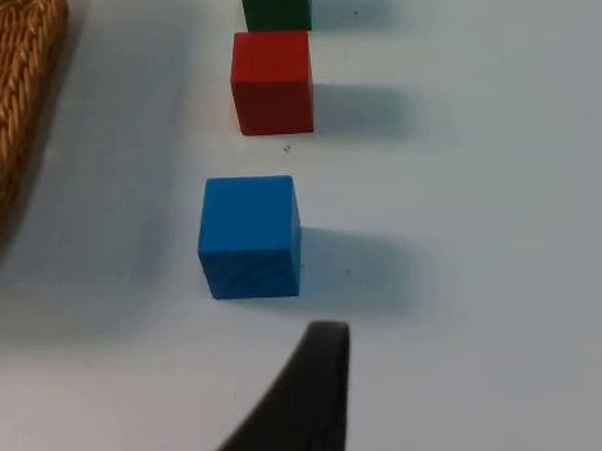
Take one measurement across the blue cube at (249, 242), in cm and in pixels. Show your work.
Real size ~ 6.9 cm
Edges: (249, 178), (249, 298)
Apparent size = 298 - 178 = 120 px
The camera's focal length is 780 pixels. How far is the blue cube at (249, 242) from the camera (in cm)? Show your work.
Distance = focal length * real size / apparent size = 780 * 6.9 / 120 = 44.9 cm
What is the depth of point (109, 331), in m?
0.44
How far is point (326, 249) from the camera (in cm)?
47.4
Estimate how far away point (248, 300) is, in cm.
45.1
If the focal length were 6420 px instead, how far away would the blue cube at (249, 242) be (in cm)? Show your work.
Distance = focal length * real size / apparent size = 6420 * 6.9 / 120 = 369.1 cm
